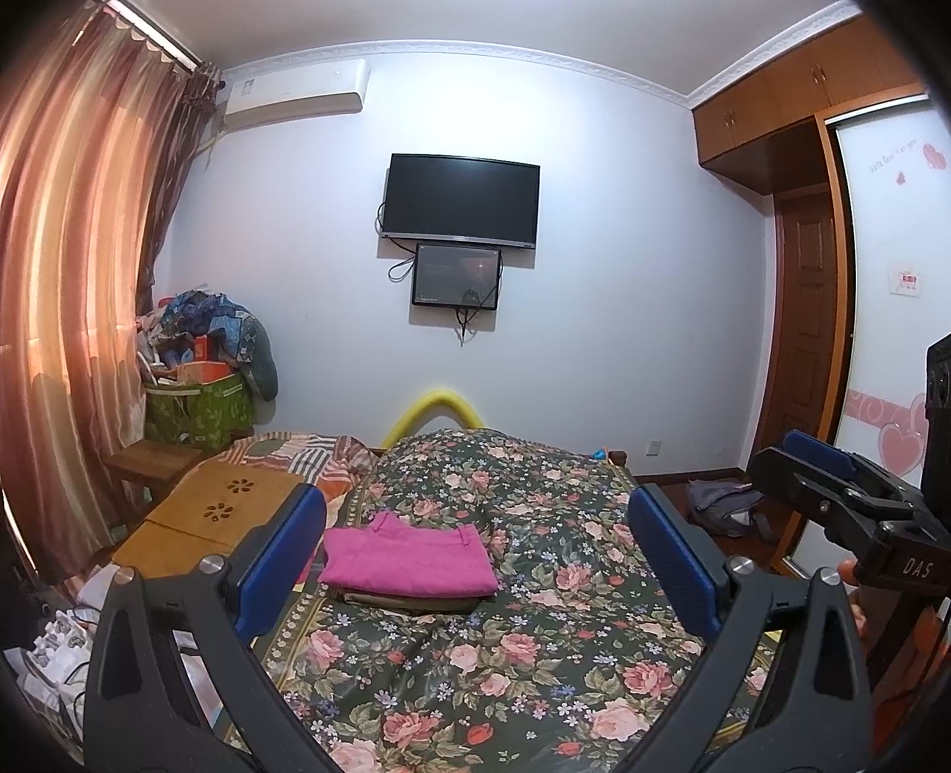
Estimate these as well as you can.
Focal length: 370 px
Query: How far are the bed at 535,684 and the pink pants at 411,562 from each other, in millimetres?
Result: 271 millimetres
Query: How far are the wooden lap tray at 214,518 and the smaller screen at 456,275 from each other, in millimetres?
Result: 1387 millimetres
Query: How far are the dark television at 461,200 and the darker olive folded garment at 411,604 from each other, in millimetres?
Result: 1639 millimetres
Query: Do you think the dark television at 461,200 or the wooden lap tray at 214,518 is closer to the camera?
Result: the wooden lap tray
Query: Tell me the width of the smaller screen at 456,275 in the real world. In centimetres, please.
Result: 41.0 centimetres
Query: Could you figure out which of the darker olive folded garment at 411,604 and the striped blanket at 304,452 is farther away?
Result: the striped blanket
